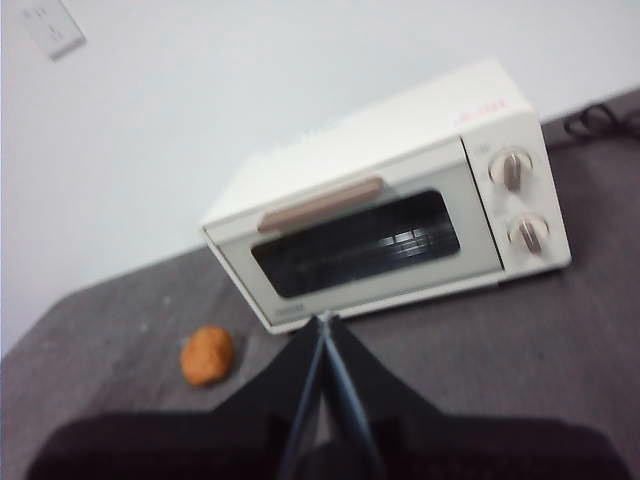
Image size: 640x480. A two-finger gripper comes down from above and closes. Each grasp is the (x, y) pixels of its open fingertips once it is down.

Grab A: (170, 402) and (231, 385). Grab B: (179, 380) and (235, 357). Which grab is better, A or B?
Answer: B

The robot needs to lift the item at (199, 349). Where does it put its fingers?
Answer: [[184, 385], [232, 333]]

